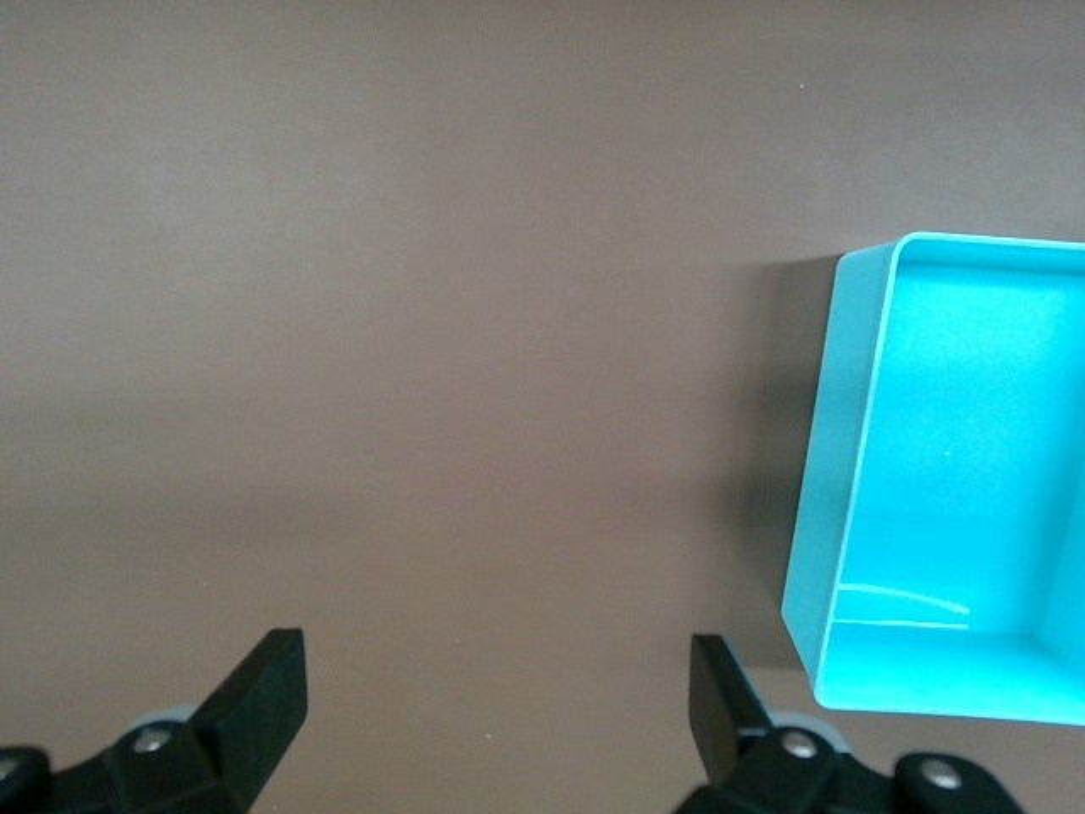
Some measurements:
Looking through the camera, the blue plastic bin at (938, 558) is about 0.536m away.
